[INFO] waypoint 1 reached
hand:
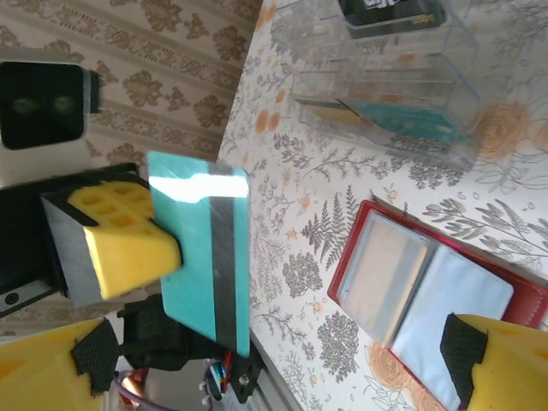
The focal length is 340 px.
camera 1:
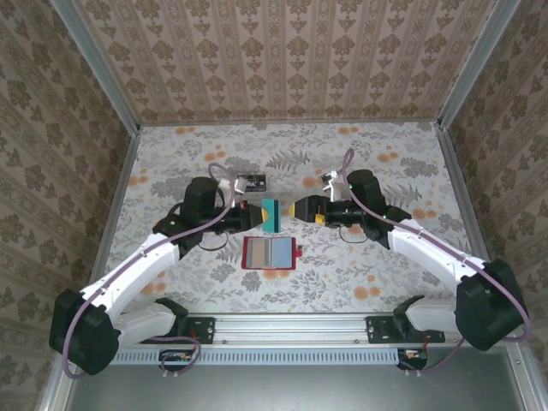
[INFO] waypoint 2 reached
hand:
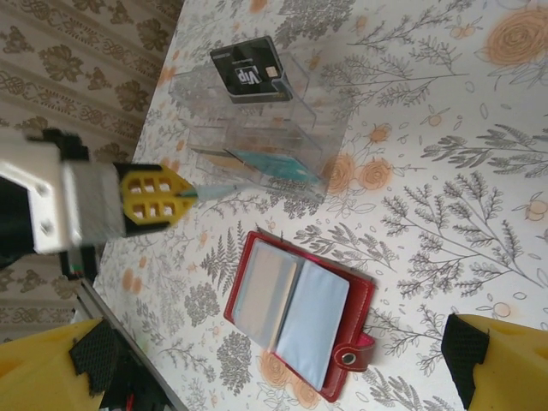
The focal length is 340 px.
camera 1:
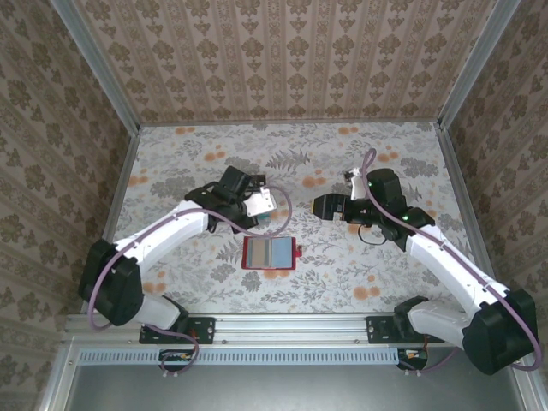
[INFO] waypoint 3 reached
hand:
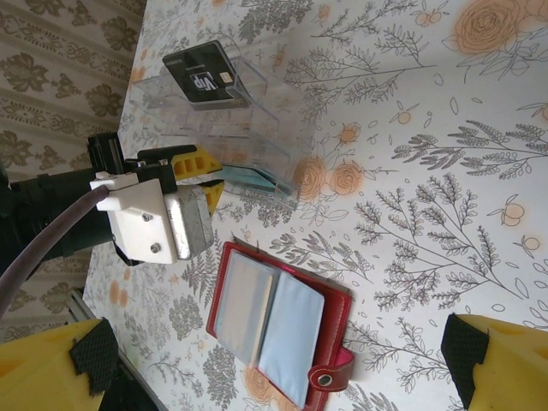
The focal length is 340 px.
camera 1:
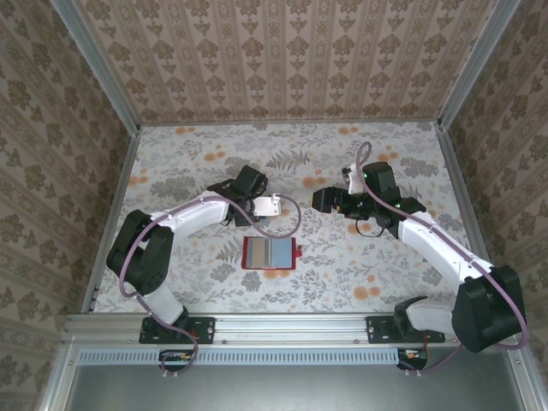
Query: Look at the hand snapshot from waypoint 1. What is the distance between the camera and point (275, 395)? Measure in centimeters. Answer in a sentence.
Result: Point (275, 395) has a depth from the camera of 38.8 centimeters.
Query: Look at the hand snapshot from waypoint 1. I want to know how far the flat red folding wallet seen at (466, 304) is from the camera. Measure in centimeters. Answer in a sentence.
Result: From where the picture was taken, the flat red folding wallet seen at (466, 304) is about 21.7 centimeters away.
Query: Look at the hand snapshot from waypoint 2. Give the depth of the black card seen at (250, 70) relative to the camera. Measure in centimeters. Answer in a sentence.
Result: The distance from the camera to the black card seen at (250, 70) is 29.8 centimeters.
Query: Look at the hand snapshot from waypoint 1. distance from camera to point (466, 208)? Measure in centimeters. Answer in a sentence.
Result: The range from the camera to point (466, 208) is 24.0 centimeters.
